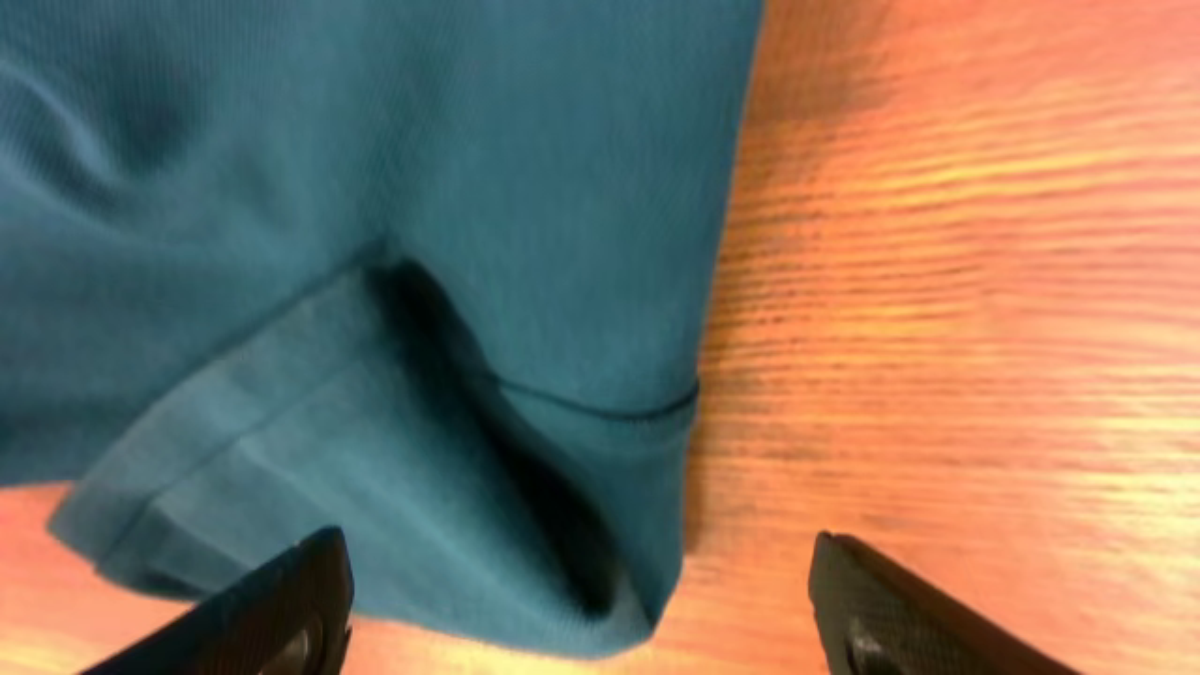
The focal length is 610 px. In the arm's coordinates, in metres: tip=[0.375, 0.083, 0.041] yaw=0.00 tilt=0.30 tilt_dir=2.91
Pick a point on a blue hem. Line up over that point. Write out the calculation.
Blue hem: at (471, 338)
Going straight down, the gripper lands at: (649, 431)
Error right in the picture: about -0.042 m
Error up in the picture: about 0.016 m
Picture right, in the arm's axes = (cos(yaw), sin(yaw)) = (cos(0.00), sin(0.00)) = (1.000, 0.000)
Picture up, in the arm's axes = (-sin(yaw), cos(yaw)) = (0.000, 1.000)
Move = error right * picture right + error up * picture up = -0.042 * (1.000, 0.000) + 0.016 * (0.000, 1.000) = (-0.042, 0.016) m
New position = tip + move = (0.375, 0.083) + (-0.042, 0.016) = (0.333, 0.099) m
Distance to move = sqrt((-0.042)^2 + 0.016^2) = 0.045 m
Lined up already (within 0.02 m)? 0.045 >= 0.02, so no
